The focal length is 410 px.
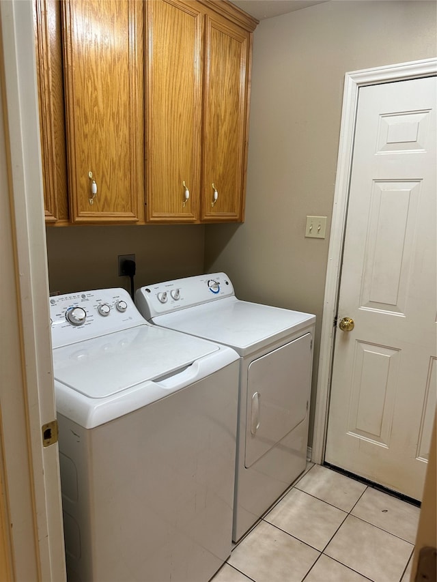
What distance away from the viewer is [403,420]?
2.08 meters

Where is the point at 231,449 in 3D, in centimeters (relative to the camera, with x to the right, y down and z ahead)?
(5, 63, 162)

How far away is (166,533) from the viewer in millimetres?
1370

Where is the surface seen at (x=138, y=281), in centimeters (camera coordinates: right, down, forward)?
(-45, -5, 230)

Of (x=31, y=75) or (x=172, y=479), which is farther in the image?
(x=172, y=479)

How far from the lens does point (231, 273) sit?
2566 mm

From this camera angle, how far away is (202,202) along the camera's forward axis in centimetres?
210

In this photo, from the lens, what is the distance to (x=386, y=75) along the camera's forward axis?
1864mm

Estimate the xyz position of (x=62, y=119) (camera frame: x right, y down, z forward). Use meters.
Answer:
(-0.55, -0.61, 1.44)

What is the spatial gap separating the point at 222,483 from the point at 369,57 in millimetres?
1990

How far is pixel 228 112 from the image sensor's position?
2148mm

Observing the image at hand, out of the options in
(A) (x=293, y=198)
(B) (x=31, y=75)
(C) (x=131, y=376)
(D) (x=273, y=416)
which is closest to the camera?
(B) (x=31, y=75)

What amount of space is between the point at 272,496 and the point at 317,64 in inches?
85.5

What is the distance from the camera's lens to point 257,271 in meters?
2.45

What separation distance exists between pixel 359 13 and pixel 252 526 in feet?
8.01

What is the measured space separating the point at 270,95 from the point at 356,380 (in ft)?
5.28

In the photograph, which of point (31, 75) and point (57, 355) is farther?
point (57, 355)

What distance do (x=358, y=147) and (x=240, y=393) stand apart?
4.35 feet

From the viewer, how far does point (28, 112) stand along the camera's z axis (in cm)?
75

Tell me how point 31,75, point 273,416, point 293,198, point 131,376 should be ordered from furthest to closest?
point 293,198 → point 273,416 → point 131,376 → point 31,75

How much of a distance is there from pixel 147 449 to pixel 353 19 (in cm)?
206

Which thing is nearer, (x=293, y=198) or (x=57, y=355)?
(x=57, y=355)

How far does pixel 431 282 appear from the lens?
1.90m
